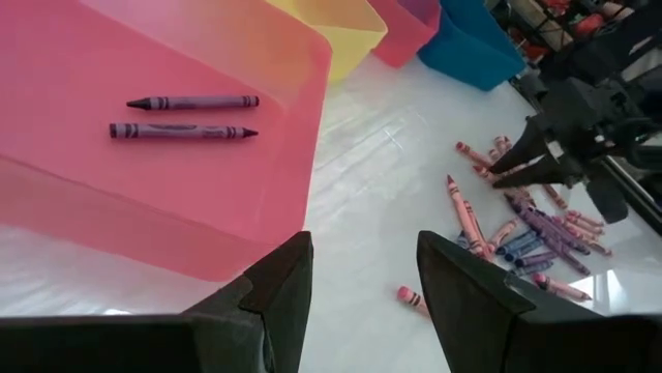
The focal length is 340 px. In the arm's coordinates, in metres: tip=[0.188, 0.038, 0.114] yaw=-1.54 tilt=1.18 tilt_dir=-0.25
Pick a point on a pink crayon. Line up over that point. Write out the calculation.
Pink crayon: pixel (408, 295)
Going straight down, the gripper lands at: (241, 343)
Error right in the image ≈ 0.113 m
Error up in the image ≈ 0.050 m
Image right, in the arm's axes = (cos(yaw), sin(yaw)) = (cos(-1.54), sin(-1.54)) = (0.031, -1.000)
Image up, in the arm's axes = (-sin(yaw), cos(yaw)) = (1.000, 0.031)
Move = error right × image right + error up × image up = 0.113 × (0.031, -1.000) + 0.050 × (1.000, 0.031) = (0.054, -0.111) m
Target = tip + move = (0.188, 0.038) + (0.054, -0.111) = (0.242, -0.073) m
Length of the move = √(0.054² + (-0.111)²) = 0.123 m
Already lined up (within 0.02 m)? 0.123 ≥ 0.02, so no
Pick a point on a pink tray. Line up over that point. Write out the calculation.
Pink tray: pixel (189, 206)
Going straight down, the gripper lands at: (241, 343)
Error right in the image ≈ -0.048 m
Error up in the image ≈ 0.069 m
Image right, in the arm's axes = (cos(yaw), sin(yaw)) = (cos(-1.54), sin(-1.54)) = (0.031, -1.000)
Image up, in the arm's axes = (-sin(yaw), cos(yaw)) = (1.000, 0.031)
Move = error right × image right + error up × image up = -0.048 × (0.031, -1.000) + 0.069 × (1.000, 0.031) = (0.068, 0.050) m
Target = tip + move = (0.188, 0.038) + (0.068, 0.050) = (0.256, 0.088) m
Length of the move = √(0.068² + 0.050²) = 0.084 m
Already lined up (within 0.02 m)? 0.084 ≥ 0.02, so no
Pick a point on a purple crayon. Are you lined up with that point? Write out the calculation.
Purple crayon: pixel (214, 102)
Going straight down, the gripper lands at: (241, 343)
Error right in the image ≈ -0.059 m
Error up in the image ≈ 0.155 m
Image right, in the arm's axes = (cos(yaw), sin(yaw)) = (cos(-1.54), sin(-1.54)) = (0.031, -1.000)
Image up, in the arm's axes = (-sin(yaw), cos(yaw)) = (1.000, 0.031)
Move = error right × image right + error up × image up = -0.059 × (0.031, -1.000) + 0.155 × (1.000, 0.031) = (0.153, 0.064) m
Target = tip + move = (0.188, 0.038) + (0.153, 0.064) = (0.341, 0.102) m
Length of the move = √(0.153² + 0.064²) = 0.166 m
Lined up (within 0.02 m)? 0.166 ≥ 0.02, so no
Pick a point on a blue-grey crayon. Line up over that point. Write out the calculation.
Blue-grey crayon: pixel (543, 265)
Going straight down, the gripper lands at: (241, 343)
Error right in the image ≈ 0.315 m
Error up in the image ≈ 0.129 m
Image right, in the arm's axes = (cos(yaw), sin(yaw)) = (cos(-1.54), sin(-1.54)) = (0.031, -1.000)
Image up, in the arm's axes = (-sin(yaw), cos(yaw)) = (1.000, 0.031)
Move = error right × image right + error up × image up = 0.315 × (0.031, -1.000) + 0.129 × (1.000, 0.031) = (0.139, -0.311) m
Target = tip + move = (0.188, 0.038) + (0.139, -0.311) = (0.327, -0.273) m
Length of the move = √(0.139² + (-0.311)²) = 0.341 m
Already lined up (within 0.02 m)? 0.341 ≥ 0.02, so no
